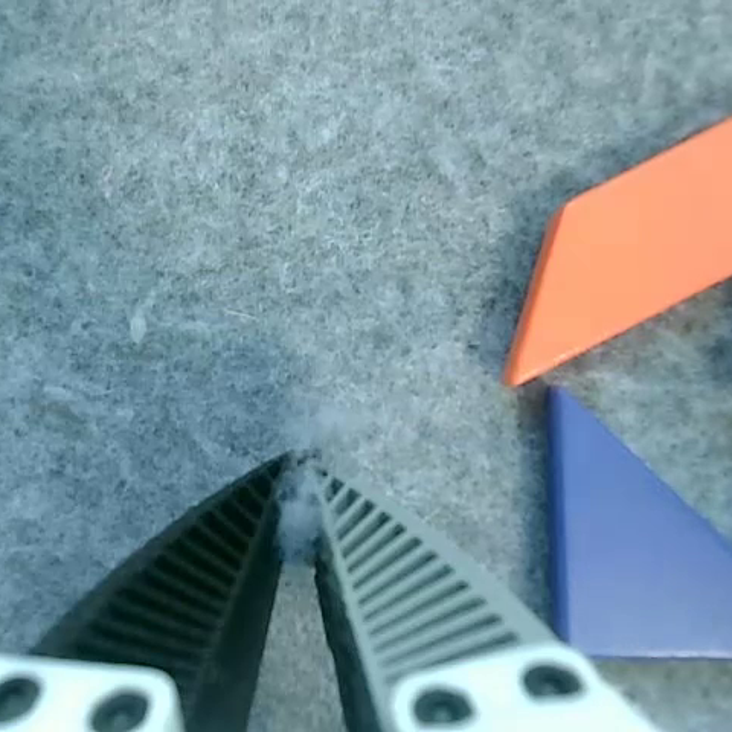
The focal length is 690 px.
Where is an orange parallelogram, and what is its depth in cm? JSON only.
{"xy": [656, 231], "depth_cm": 12.1}
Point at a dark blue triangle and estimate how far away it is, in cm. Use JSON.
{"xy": [644, 572], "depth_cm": 11.7}
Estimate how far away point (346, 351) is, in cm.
13.3
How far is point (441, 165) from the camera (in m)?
0.135
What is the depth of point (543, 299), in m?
0.121
